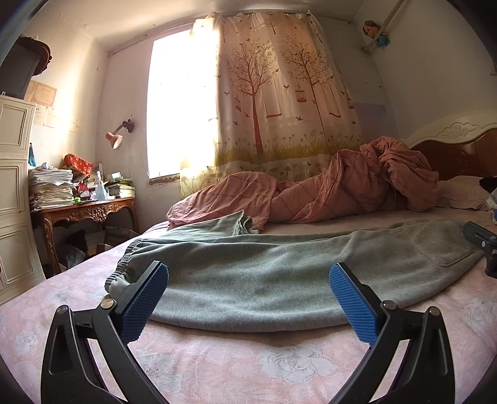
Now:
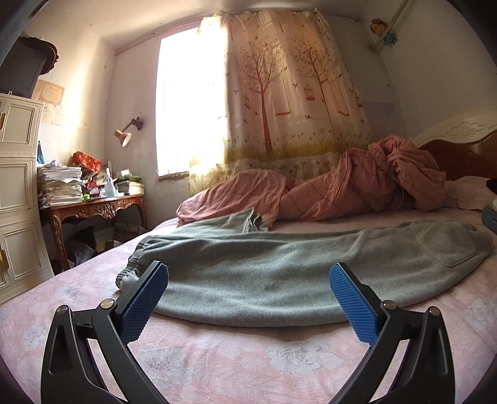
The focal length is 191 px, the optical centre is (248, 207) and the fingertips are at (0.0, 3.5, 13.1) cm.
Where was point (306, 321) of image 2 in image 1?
[297, 325]
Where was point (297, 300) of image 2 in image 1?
[288, 304]
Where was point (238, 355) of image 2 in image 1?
[227, 362]
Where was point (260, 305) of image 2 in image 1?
[250, 309]
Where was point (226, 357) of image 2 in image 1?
[216, 364]
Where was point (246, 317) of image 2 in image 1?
[235, 322]
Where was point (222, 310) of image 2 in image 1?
[211, 315]
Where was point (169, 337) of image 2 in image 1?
[158, 343]
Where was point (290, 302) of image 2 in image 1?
[281, 307]
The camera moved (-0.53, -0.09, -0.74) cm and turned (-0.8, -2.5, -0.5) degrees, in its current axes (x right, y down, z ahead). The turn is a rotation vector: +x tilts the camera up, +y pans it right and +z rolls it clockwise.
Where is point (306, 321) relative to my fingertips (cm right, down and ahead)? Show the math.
Match in image 1: (297, 325)
Lens distortion: too large to triangulate
Depth: about 20.3 cm
Right of the camera: about 7.4 cm
Down from the camera: about 14.5 cm
Offset = (right, down, depth) - fingertips = (7.4, 14.5, 20.3) - (0.0, 3.5, 13.1) = (7.4, 11.0, 7.2) cm
Between the fingers? no
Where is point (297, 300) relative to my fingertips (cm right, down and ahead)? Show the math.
Match in image 1: (288, 304)
Lens distortion: too large to triangulate
Depth: about 25.2 cm
Right of the camera: about 7.4 cm
Down from the camera: about 13.9 cm
Offset = (right, down, depth) - fingertips = (7.4, 13.9, 25.2) - (0.0, 3.5, 13.1) = (7.4, 10.4, 12.1) cm
Between the fingers? no
